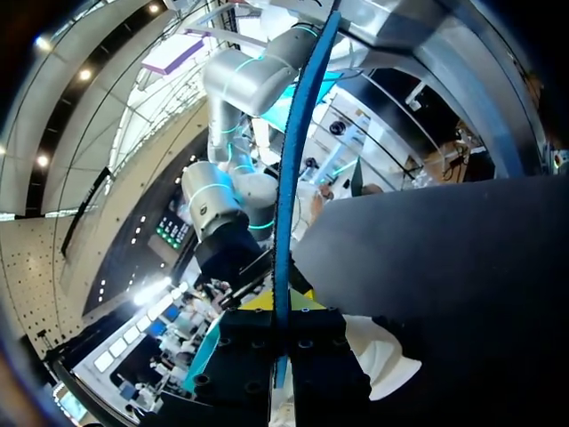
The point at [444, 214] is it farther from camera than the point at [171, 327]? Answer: no
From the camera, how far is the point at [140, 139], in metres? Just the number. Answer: 4.61
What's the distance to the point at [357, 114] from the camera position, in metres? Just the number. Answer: 2.42
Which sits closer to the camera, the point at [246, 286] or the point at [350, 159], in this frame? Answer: point at [246, 286]
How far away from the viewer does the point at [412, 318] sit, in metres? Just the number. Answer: 0.18
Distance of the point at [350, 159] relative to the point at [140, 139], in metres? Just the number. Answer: 6.58
